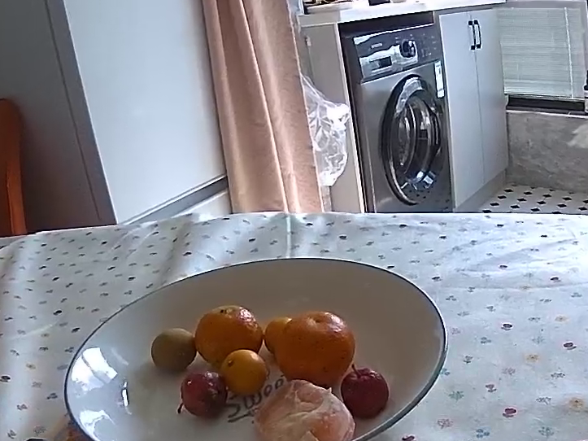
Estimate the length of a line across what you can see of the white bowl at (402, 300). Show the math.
Actual size ~ 19.7 cm
Edge pixels: (67, 407), (446, 340)
Size in the image = sqrt((446 - 67)**2 + (407 - 340)**2) = 385 px
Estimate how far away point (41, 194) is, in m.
1.258
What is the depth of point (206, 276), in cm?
41.2
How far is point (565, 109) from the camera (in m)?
2.471
